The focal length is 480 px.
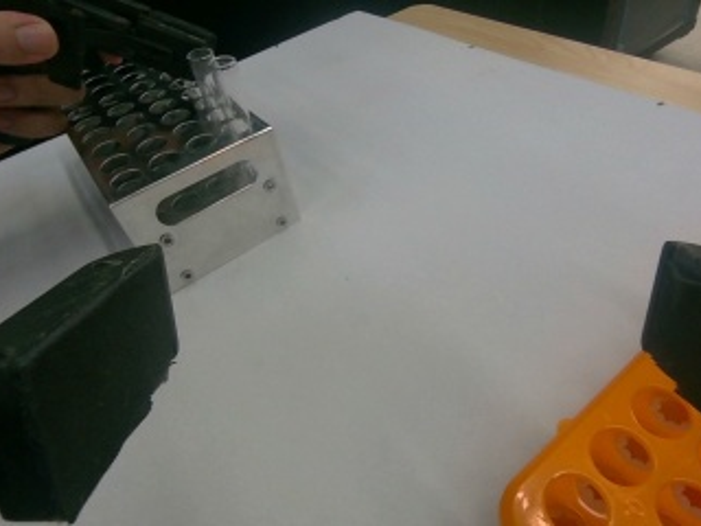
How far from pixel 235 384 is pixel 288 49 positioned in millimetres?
435

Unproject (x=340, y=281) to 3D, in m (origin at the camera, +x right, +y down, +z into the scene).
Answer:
(-0.006, 0.011, 0.289)

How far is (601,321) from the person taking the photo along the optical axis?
0.24 m

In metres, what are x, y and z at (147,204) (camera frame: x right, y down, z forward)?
(-0.112, -0.032, 0.269)

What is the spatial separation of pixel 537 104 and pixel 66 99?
34.4 cm

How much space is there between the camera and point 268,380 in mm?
250

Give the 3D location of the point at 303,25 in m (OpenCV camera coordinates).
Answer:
(-0.070, -0.354, 0.710)

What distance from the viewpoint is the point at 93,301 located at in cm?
6.9

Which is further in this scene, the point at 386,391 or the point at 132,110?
the point at 132,110

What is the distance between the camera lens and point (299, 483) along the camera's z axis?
21.0cm

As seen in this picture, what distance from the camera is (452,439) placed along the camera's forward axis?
210 mm

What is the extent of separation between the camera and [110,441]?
0.07 meters

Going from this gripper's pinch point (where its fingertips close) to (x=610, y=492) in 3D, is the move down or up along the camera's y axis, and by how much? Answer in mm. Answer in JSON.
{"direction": "down", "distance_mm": 63}

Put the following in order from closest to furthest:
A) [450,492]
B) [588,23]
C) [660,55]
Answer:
[450,492]
[588,23]
[660,55]

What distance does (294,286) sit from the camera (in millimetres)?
294

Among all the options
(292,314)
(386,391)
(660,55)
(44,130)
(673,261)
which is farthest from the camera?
(660,55)

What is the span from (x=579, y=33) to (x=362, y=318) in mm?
1488

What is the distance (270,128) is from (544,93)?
0.25m

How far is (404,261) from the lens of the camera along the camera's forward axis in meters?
0.29

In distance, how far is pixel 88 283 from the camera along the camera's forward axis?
0.07 meters

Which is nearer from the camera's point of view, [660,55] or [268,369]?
[268,369]

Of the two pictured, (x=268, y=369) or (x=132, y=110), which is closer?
(x=268, y=369)

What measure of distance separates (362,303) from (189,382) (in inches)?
4.03

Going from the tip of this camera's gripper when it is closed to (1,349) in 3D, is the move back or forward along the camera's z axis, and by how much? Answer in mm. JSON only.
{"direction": "back", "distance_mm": 54}

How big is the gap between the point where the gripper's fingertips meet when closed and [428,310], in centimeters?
15.4

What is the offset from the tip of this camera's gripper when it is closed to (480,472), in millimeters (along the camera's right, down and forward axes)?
(41, 82, 86)
